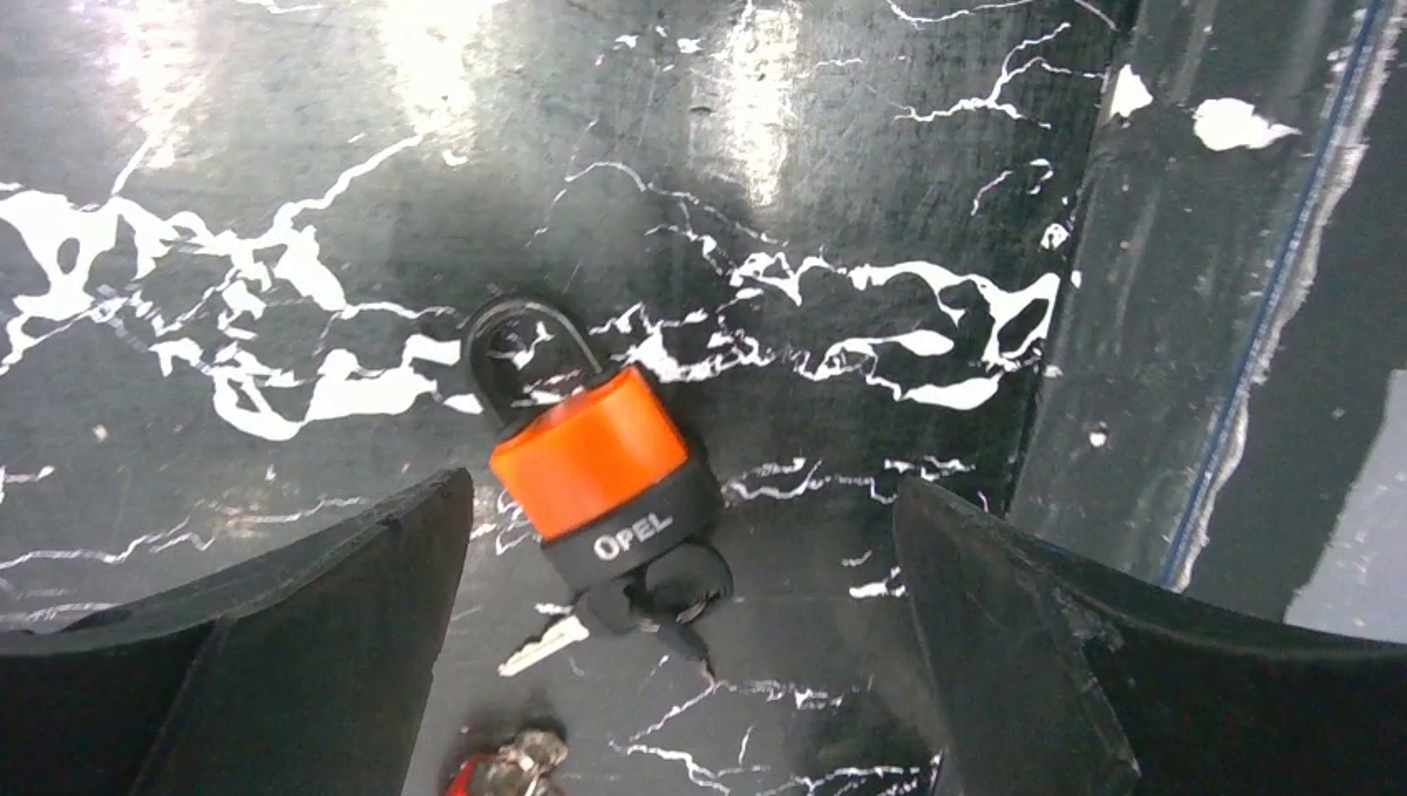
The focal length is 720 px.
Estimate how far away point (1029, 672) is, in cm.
9.0
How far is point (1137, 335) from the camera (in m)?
0.20
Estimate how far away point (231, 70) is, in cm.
14.8
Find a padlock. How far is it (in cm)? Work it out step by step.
Pixel: (603, 473)
Opposite edges: (493, 301), (656, 557)
Apparent span = √((656 - 493)² + (557 - 301)²) = 303 px
Actual span ≈ 7.4 cm
Depth = focal length · actual span / apparent span = 720 · 7.4 / 303 = 17.6 cm
